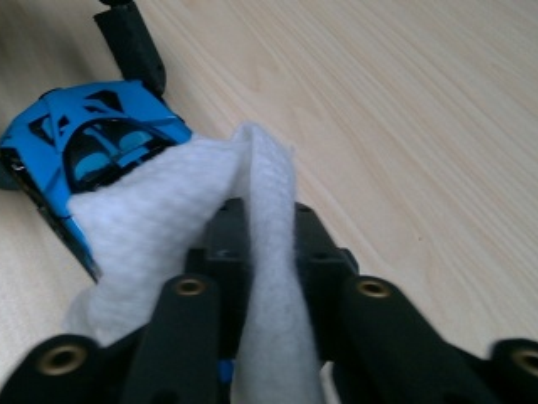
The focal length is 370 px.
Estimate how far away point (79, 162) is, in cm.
13.5
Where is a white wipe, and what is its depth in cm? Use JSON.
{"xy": [143, 217], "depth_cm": 9.5}
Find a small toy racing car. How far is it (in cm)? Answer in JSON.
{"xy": [98, 127], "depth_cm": 14.4}
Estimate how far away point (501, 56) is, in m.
0.27
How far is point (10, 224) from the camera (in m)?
0.14
